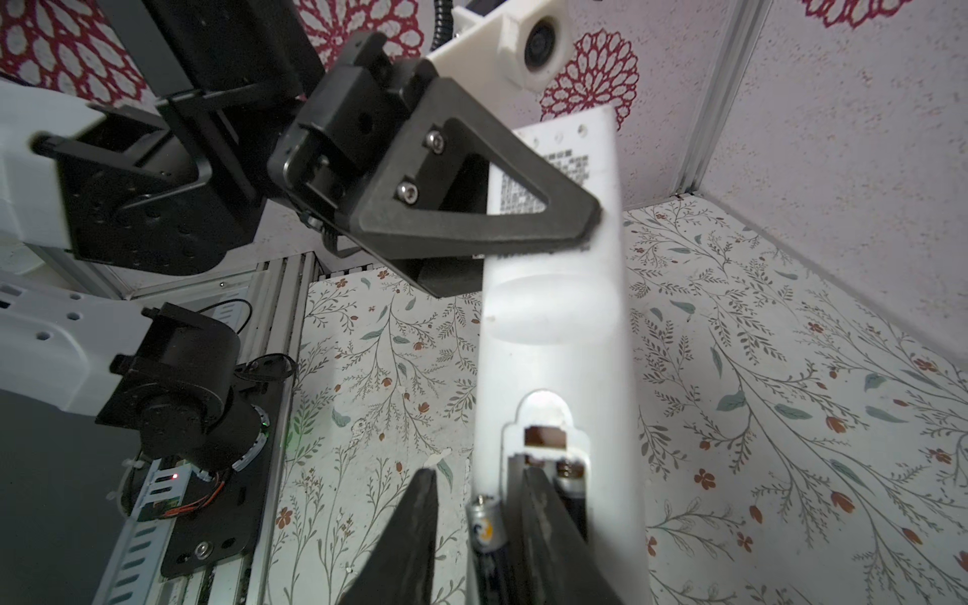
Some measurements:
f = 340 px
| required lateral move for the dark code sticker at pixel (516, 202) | Right. |
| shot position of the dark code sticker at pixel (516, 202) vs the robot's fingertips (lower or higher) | Higher. |
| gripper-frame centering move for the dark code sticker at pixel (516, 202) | Right 0.01 m; up 0.06 m. |
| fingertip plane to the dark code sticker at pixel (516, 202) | 0.06 m. |
